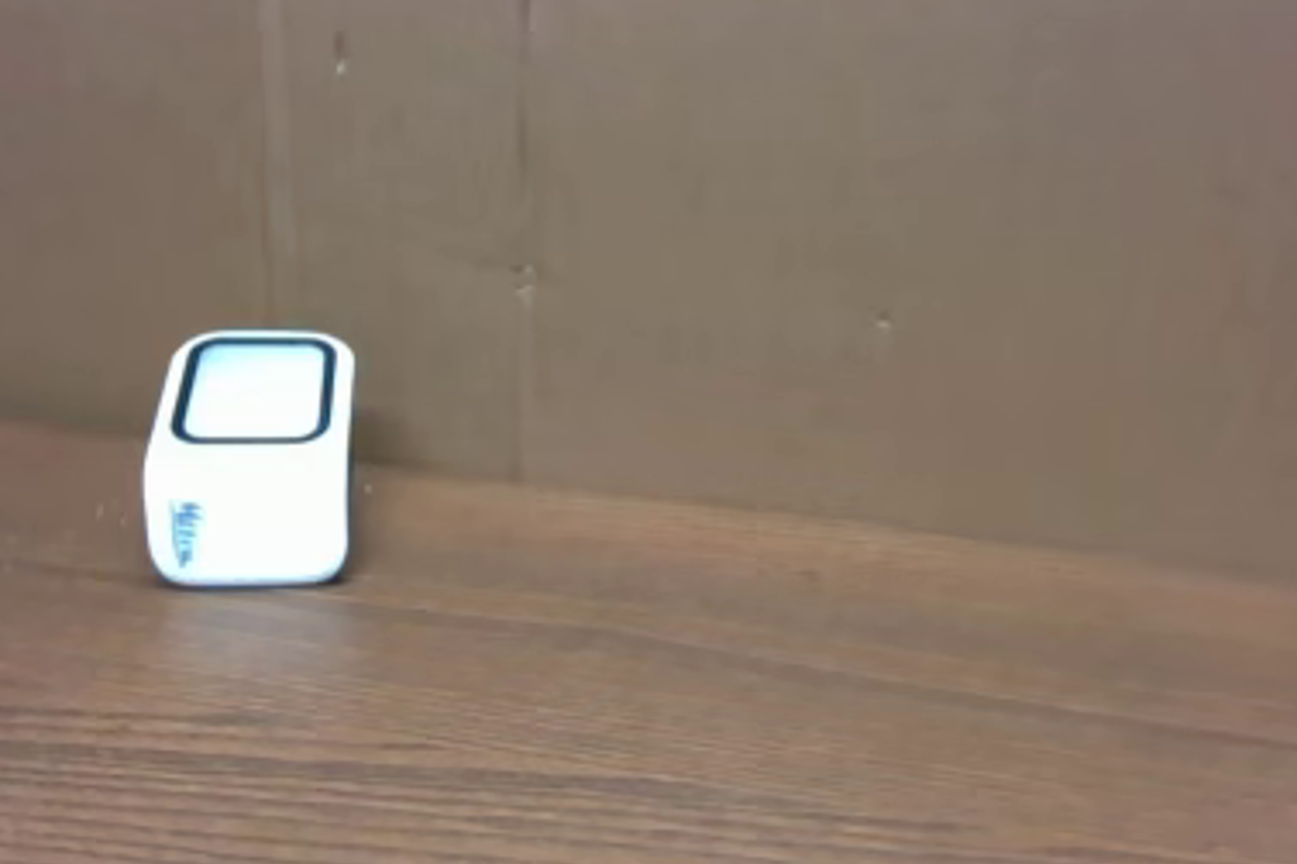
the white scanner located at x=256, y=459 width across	9 cm.
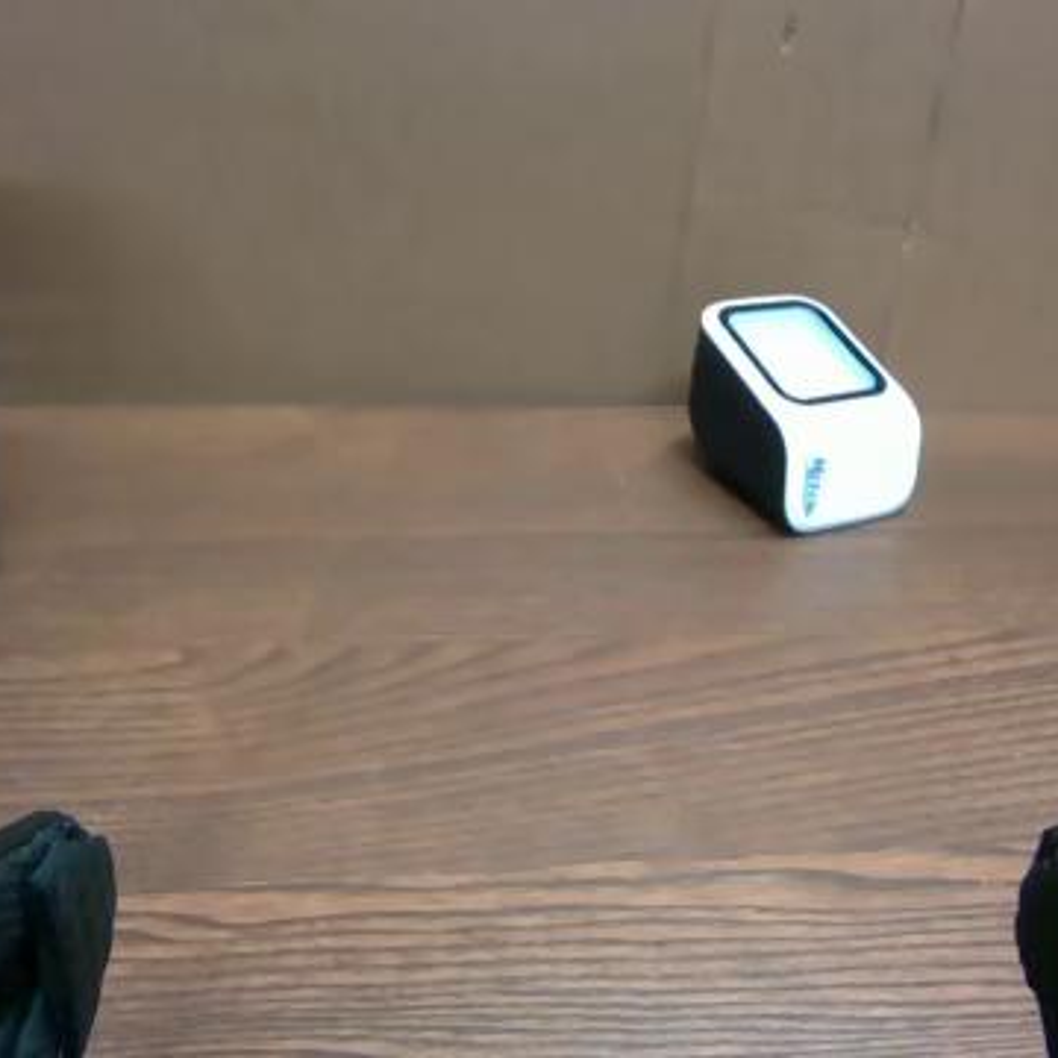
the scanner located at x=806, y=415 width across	12 cm.
